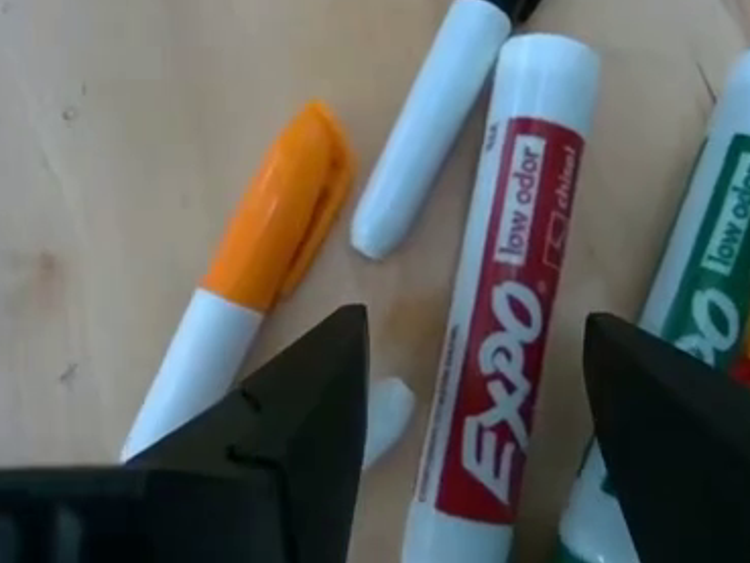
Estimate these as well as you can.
<question>If the gripper has to avoid the red marker at [547, 72], which way should it move vertically in the image, up or down?
A) down
B) up</question>
<answer>A)</answer>
<question>Going by the photo, to move the red marker at [547, 72] to where the white-capped orange marker at [289, 206] is, would you go right or left?
A) right
B) left</question>
<answer>B)</answer>
